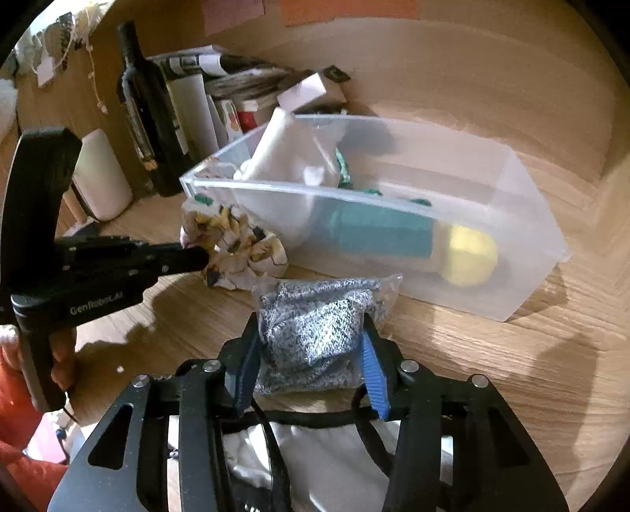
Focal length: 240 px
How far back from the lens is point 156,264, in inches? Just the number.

5.4

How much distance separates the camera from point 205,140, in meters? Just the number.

0.319

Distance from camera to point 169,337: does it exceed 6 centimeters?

yes

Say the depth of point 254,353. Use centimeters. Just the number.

8.6

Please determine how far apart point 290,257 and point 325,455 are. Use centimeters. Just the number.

12.9

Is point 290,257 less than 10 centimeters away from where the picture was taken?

no

